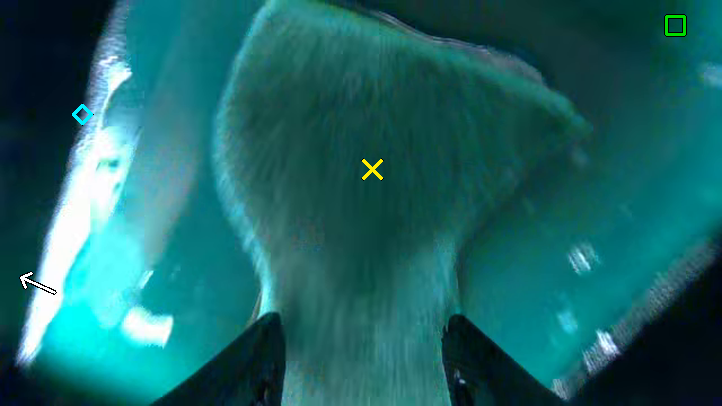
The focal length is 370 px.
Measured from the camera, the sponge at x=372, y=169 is 9.7cm away.
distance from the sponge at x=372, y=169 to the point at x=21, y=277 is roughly 10.9cm
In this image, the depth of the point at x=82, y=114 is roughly 9.3cm.
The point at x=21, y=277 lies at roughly 10.8cm from the camera.
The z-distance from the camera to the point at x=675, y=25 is 8.8cm.
